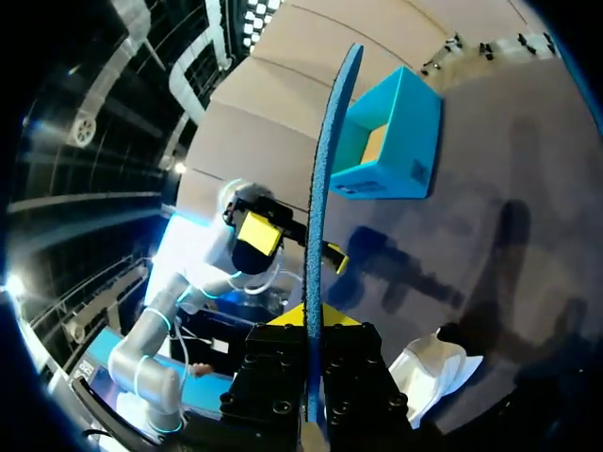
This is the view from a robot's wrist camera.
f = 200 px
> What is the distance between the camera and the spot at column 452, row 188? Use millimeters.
Close to 299mm.
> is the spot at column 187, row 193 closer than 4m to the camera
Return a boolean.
True
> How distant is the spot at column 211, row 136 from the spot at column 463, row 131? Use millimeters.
Estimated: 1855mm.
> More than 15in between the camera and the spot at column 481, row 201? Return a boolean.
False
